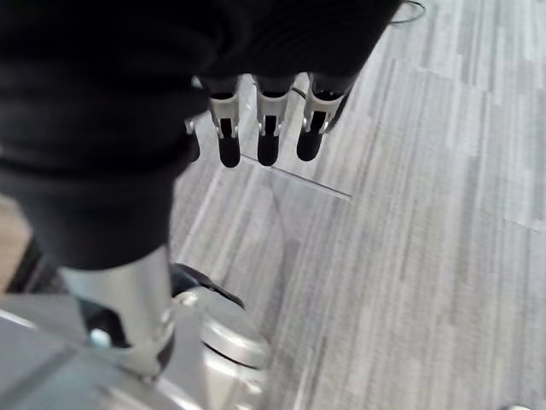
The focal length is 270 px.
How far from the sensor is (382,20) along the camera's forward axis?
66 mm

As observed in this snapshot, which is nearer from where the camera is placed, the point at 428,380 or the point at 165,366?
the point at 165,366

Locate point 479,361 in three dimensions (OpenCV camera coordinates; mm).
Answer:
(411, 274, 517)

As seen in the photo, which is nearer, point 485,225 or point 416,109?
point 485,225

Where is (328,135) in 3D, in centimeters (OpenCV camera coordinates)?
(14.7, -20.2, 63.6)

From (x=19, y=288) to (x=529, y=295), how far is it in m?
1.015

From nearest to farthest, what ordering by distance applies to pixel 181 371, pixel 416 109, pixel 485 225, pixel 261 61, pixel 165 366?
pixel 261 61
pixel 165 366
pixel 181 371
pixel 485 225
pixel 416 109

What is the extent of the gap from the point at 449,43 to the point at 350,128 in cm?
41.8

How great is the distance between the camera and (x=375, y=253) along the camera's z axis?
1.849 ft

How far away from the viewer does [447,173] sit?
24.72 inches

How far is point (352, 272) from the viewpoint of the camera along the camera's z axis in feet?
1.803

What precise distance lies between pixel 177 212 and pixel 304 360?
15.27 inches

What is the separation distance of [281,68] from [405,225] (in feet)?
1.952

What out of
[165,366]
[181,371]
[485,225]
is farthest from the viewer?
[485,225]

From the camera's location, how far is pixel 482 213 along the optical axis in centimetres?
60.5

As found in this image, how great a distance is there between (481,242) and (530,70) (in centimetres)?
55.7

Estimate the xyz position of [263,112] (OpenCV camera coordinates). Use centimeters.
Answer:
(-0.2, -6.6, 16.3)

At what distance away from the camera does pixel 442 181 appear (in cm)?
62.1

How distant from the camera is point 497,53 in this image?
0.742m

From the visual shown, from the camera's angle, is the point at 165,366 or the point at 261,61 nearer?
the point at 261,61

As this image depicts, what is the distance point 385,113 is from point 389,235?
0.311 meters

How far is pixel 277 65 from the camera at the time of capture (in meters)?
0.071

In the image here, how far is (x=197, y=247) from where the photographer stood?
1.792ft
